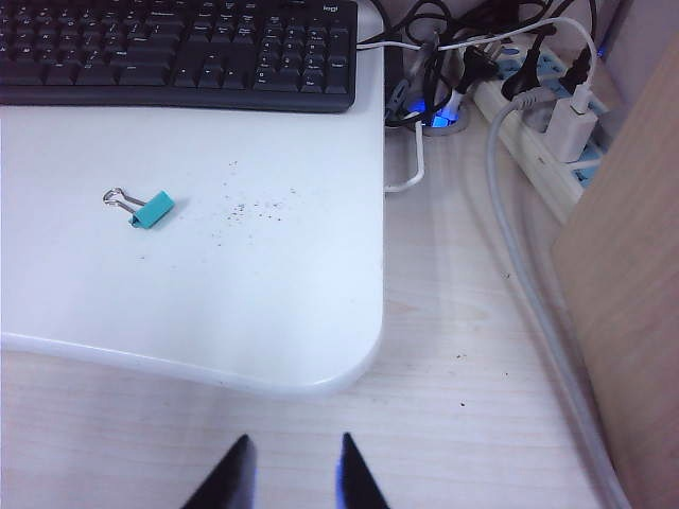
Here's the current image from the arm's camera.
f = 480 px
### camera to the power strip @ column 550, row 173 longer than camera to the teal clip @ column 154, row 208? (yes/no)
Yes.

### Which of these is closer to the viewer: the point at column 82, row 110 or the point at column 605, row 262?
point at column 605, row 262

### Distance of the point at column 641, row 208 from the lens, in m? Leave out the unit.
0.272

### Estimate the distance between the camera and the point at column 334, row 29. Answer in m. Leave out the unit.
0.425

